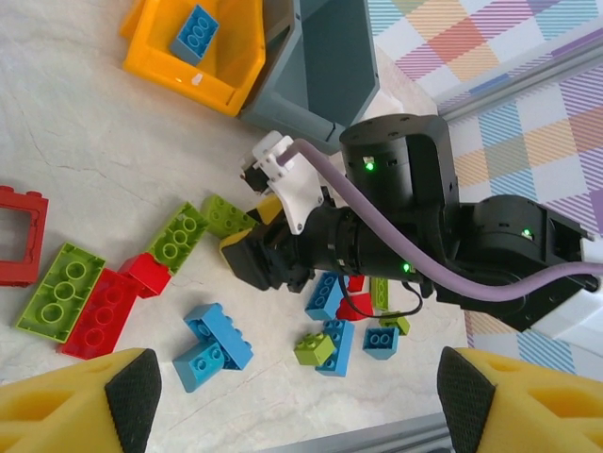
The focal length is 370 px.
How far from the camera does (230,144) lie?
0.422m

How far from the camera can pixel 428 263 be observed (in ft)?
0.636

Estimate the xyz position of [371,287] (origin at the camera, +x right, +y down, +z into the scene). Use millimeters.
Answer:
(112, 88, 547)

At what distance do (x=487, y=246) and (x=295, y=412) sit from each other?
28.5 centimetres

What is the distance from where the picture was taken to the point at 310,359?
40.7cm

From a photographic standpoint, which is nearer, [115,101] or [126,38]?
[115,101]

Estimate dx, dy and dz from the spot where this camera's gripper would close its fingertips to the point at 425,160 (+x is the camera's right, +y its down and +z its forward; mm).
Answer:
(80, -77, 137)

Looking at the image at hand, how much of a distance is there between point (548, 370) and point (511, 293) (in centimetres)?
13.8

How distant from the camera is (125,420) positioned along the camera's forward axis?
0.076 metres

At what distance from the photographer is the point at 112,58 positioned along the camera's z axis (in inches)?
13.47

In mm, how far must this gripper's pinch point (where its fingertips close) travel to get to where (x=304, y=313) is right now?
359

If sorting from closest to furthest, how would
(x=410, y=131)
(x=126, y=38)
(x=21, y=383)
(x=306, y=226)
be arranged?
1. (x=21, y=383)
2. (x=410, y=131)
3. (x=306, y=226)
4. (x=126, y=38)

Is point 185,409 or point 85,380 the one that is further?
point 185,409

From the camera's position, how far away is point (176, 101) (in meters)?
0.383

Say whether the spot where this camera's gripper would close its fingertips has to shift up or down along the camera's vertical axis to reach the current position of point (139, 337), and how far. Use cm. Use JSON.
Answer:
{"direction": "down", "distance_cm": 5.6}

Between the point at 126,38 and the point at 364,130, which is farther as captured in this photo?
the point at 126,38

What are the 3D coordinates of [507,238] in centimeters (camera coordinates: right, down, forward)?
(13.0, 0.6, 22.5)

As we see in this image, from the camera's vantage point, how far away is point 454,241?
25.5cm

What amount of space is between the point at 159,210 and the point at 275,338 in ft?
0.600

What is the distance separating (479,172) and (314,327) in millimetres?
666

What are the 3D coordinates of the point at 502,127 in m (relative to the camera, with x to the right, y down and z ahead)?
(0.495, -0.239, 0.879)

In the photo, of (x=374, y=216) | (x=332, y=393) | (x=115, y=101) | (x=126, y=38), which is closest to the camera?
(x=374, y=216)

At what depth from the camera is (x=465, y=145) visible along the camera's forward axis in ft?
3.085

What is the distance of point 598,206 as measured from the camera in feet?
2.335

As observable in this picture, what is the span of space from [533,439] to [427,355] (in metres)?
0.628

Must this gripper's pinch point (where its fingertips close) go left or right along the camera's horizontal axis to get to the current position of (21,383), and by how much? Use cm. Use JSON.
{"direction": "left", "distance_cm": 5.3}

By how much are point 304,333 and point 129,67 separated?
0.330 metres
